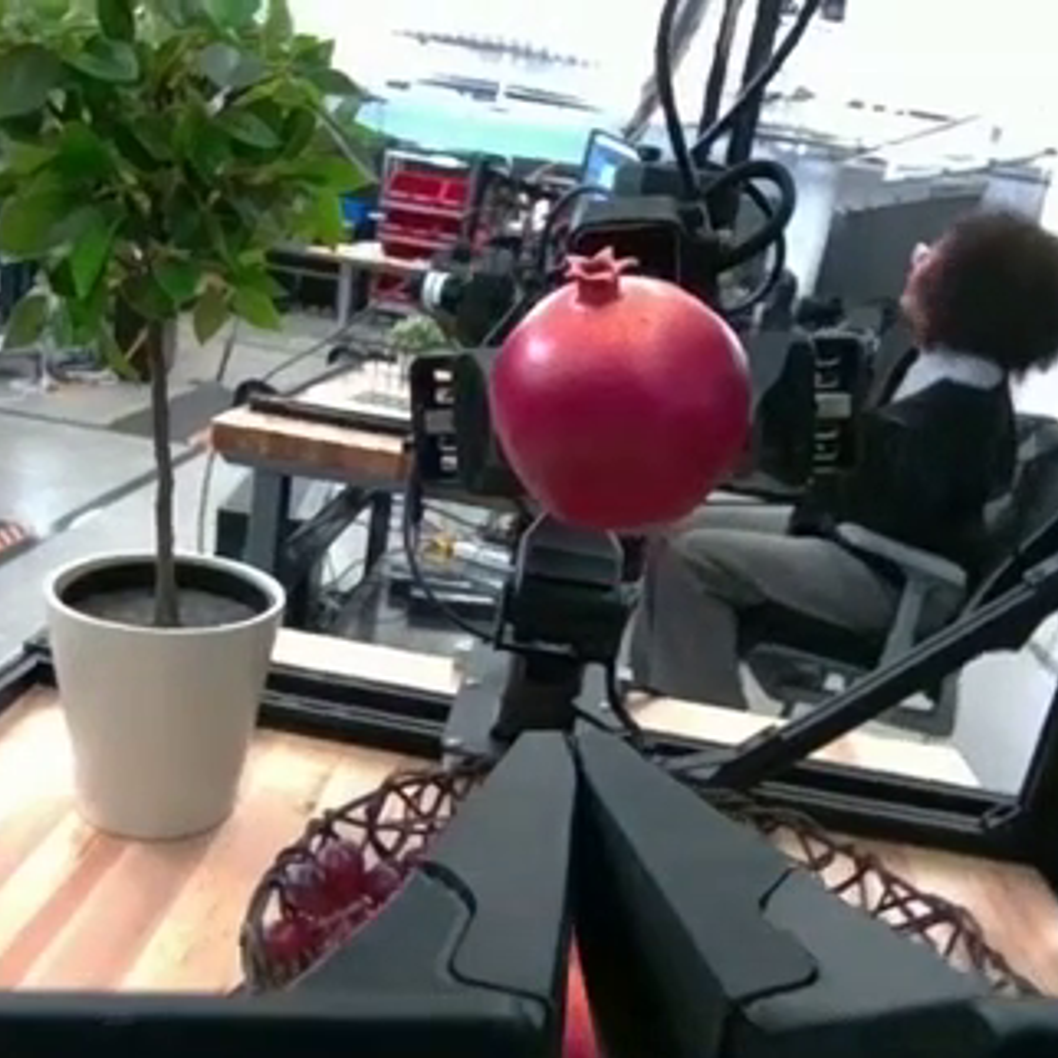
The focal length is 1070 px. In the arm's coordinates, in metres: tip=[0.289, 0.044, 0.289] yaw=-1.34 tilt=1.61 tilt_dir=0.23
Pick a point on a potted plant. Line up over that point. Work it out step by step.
Potted plant: pixel (136, 119)
Spot straight below the gripper: below the image
Offset right in the image ~ -0.173 m
Offset up in the image ~ 0.387 m
Image right, in the arm's axes = (cos(yaw), sin(yaw)) = (cos(-1.34), sin(-1.34)) = (0.229, -0.973)
Image up, in the arm's axes = (-sin(yaw), cos(yaw)) = (0.973, 0.229)
Move = offset right * image right + offset up * image up = -0.173 * (0.229, -0.973) + 0.387 * (0.973, 0.229) = (0.337, 0.257) m
Goal = tip + move = (0.289, 0.044) + (0.337, 0.257) = (0.626, 0.301) m
Distance to move = sqrt(0.337**2 + 0.257**2) = 0.424 m
Lined up before moving (within 0.02 m)? 0.424 >= 0.02, so no
